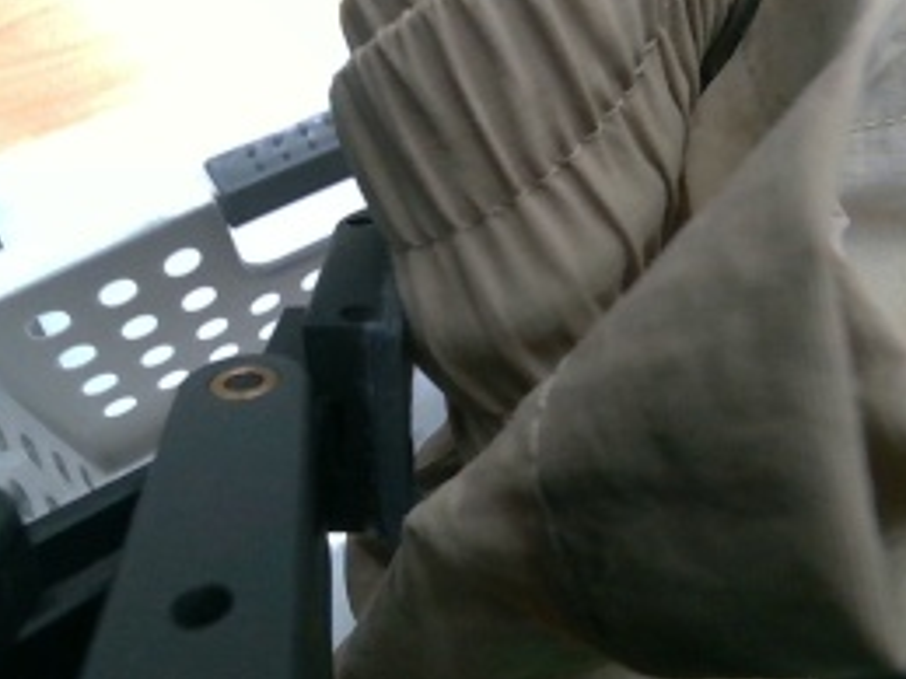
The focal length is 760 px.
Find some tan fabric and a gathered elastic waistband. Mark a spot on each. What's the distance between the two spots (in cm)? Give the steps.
Tan fabric: pixel (683, 498), depth ~ 6.0 cm
Gathered elastic waistband: pixel (561, 145), depth ~ 8.4 cm
Difference in the image plane ~ 3.5 cm
Depth difference = 8.4 - 6.0 = 2.4 cm
Distance = sqrt(difference in the image plane**2 + depth difference**2) = sqrt(3.5**2 + 2.4**2) = 4.2 cm
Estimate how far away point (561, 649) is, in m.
0.075
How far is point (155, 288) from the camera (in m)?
0.174
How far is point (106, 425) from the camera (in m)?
0.202
